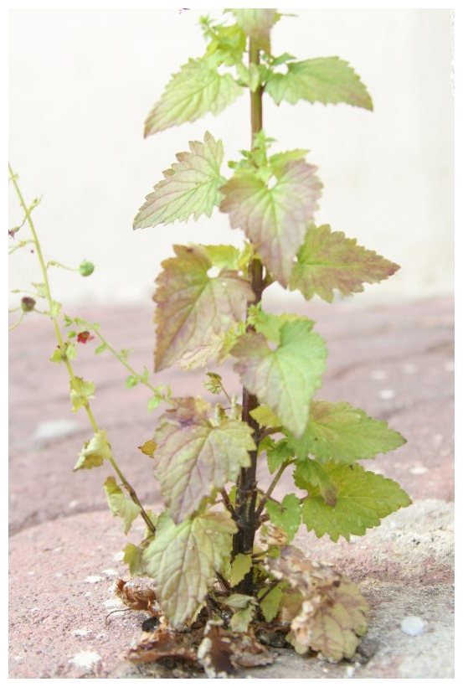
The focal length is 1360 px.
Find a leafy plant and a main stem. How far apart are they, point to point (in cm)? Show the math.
Leafy plant: at (276, 371), depth ≈ 57.8 cm
Main stem: at (249, 399), depth ≈ 62.6 cm
Difference in the image plane ≈ 1.7 cm
Depth difference = 62.6 − 57.8 = 4.8 cm
Distance = √(difference in the image plane² + depth difference²) = √(1.7² + 4.8²) = 5.1 cm
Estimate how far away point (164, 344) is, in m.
0.581
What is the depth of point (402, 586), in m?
0.694
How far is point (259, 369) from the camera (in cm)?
58.1
